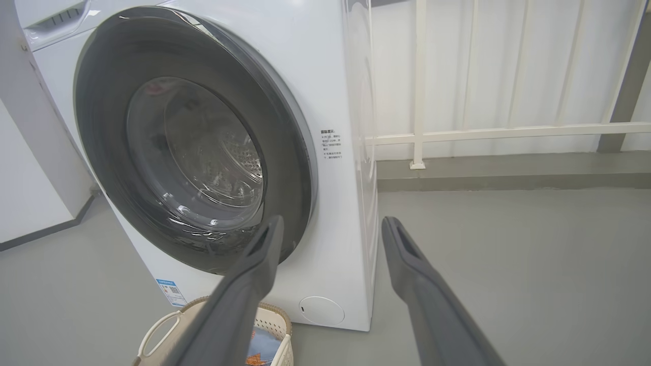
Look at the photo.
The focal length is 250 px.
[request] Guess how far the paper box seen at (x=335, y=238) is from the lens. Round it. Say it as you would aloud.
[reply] Not in the image
[request] Point to the white railing.
[reply] (x=498, y=132)
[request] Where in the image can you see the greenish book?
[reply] Not in this picture
[request] What distance is the point at (x=168, y=251) from the camera at? Round it. Say it as you would aloud.
[reply] Fifty-three centimetres
